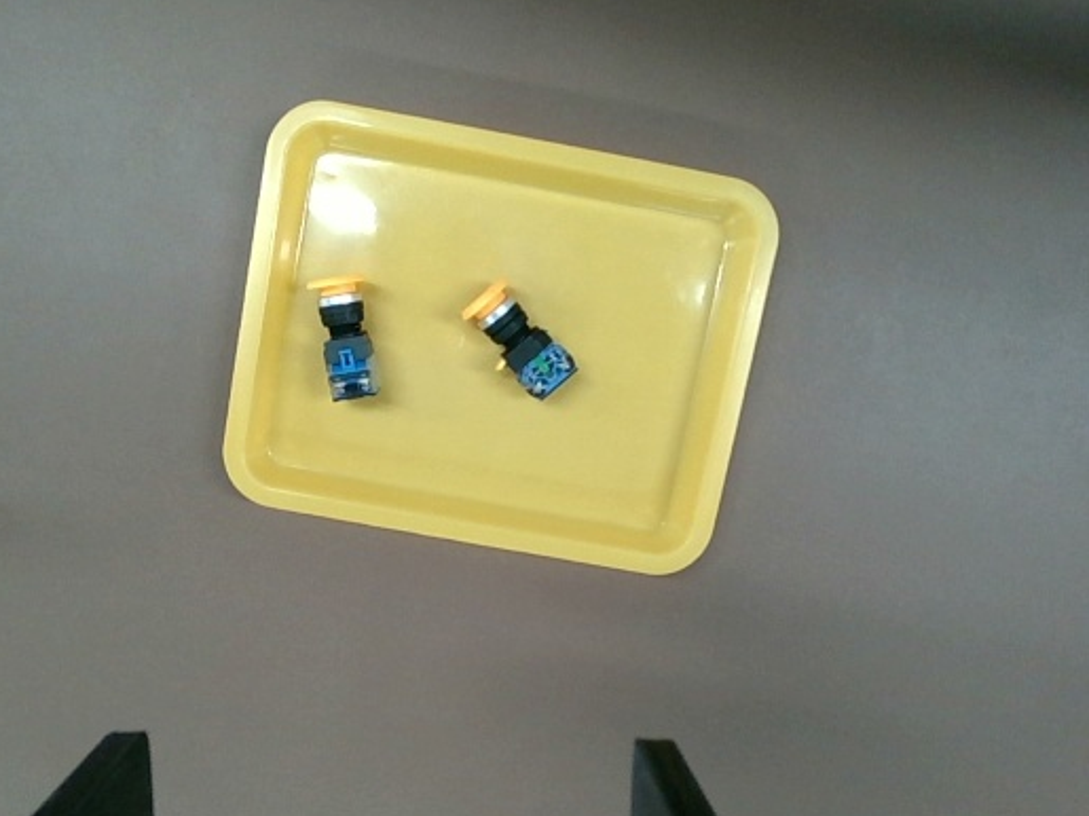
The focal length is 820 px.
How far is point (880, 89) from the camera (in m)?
0.538
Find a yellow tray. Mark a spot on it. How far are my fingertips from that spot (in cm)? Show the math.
Where the fingertips would meet: at (399, 755), depth ~ 16.4 cm
Yellow tray: at (639, 258), depth ~ 55.5 cm
Forward = object depth - fingertip depth = 55.5 - 16.4 = 39.1 cm
Right of the fingertips ~ 13.7 cm
Down from the fingertips ~ -19.5 cm
Distance = sqrt(forward**2 + right**2 + down**2) = sqrt(39.1**2 + 13.7**2 + (-19.5)**2) = 45.8 cm
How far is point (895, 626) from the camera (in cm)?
58.8
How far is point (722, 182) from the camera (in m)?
0.526
